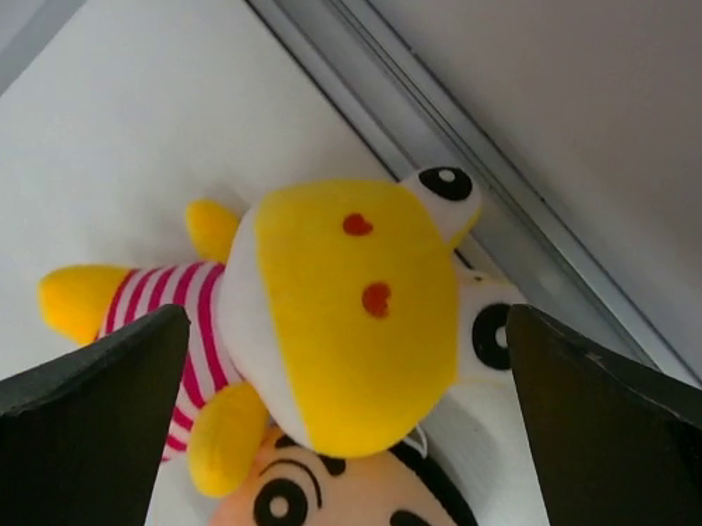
**Question:** How far into the scene is the yellow striped-shirt doll at pixel 345,286, counting from the camera? Give it in cm.
**Answer:** 18.5

**Question:** What is the distance between the camera and pixel 509,222? Give it in cm.
**Answer:** 27.4

**Question:** Distance of pixel 370,439 from the lens? Give it in cm.
**Answer:** 19.4

**Question:** When you look at this photo, can you tell me which of the two, pixel 110,193 or pixel 529,415, is positioned farther away from the camera that took it?
**Answer:** pixel 110,193

